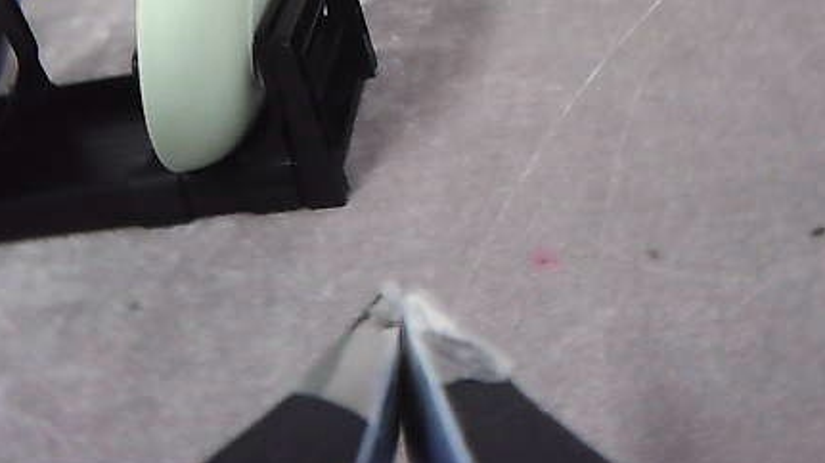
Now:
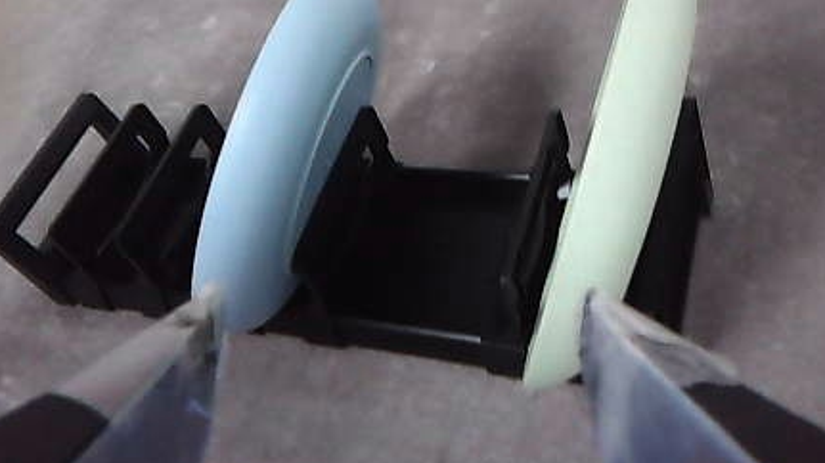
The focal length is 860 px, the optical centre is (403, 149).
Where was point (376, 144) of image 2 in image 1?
[20, 41]
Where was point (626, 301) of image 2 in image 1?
[260, 33]
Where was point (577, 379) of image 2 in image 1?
[238, 208]
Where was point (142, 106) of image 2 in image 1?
out of view
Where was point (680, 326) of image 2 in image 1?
[344, 145]
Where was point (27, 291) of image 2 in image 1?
out of view
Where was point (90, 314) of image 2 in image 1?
out of view
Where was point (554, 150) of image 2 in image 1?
out of view
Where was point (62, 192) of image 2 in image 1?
out of view
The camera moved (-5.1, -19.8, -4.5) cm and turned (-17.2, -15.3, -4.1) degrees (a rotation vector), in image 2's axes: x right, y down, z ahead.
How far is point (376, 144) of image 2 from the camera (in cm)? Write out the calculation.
Match in image 1: (20, 41)
Lens distortion: small
Without the rotation = (20, 41) rotated by (17.2, 15.3, 4.1) degrees = (269, -241)
Disparity in y = -241 − 144 = -385 px
Pixels from centre = -241 − 149 = -390 px
Depth = (focal length × move down − pixels from centre × move ahead) ÷ disparity = (860 × (-19.8) − (-390) × (-4.5)) ÷ (-385) = (-17028 − 1755) ÷ (-385) = -18783 ÷ (-385) = 48.8 cm
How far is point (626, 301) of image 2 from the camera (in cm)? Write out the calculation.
Match in image 1: (260, 33)
Lens distortion: small
Without the rotation = (260, 33) rotated by (17.2, 15.3, 4.1) degrees = (510, -252)
Disparity in y = -252 − 301 = -553 px
Pixels from centre = -252 − 149 = -401 px
Depth = (focal length × move down − pixels from centre × move ahead) ÷ disparity = (860 × (-19.8) − (-401) × (-4.5)) ÷ (-553) = (-17028 − 1804.5) ÷ (-553) = -18832.5 ÷ (-553) = 34.1 cm
